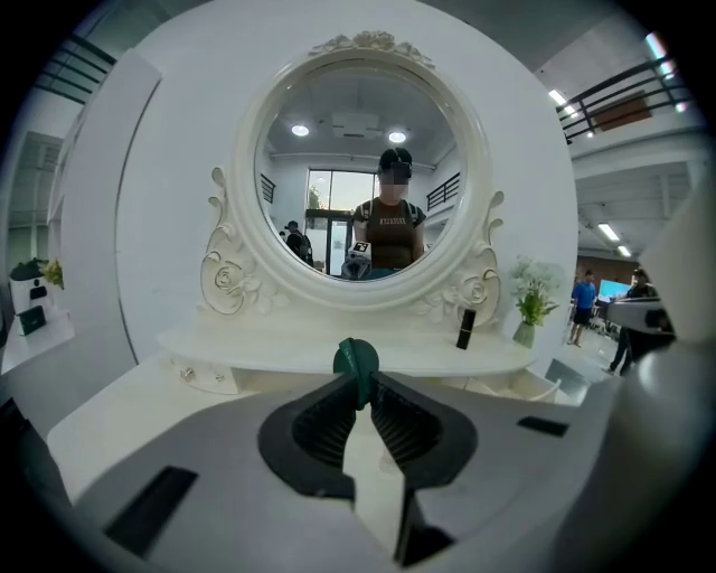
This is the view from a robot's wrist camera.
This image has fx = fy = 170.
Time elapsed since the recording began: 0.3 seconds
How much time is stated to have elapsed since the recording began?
The stated elapsed time is 0.3 seconds.

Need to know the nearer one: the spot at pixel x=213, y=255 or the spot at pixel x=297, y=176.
Of the spot at pixel x=213, y=255 and the spot at pixel x=297, y=176, the lower depth value goes to the spot at pixel x=213, y=255.

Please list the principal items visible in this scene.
Gripper, dark green object, mirror, white vanity table, flowers, people

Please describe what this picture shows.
A gripper holds a dark green object in front of a white vanity table with an ornate round mirror, in which a person wearing a black cap is reflected.

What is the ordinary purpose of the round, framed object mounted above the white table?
It is normally used for viewing one's own reflection.

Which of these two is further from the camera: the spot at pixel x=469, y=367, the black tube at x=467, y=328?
Between the spot at pixel x=469, y=367 and the black tube at x=467, y=328, the greater distance from the camera belongs to the black tube at x=467, y=328.

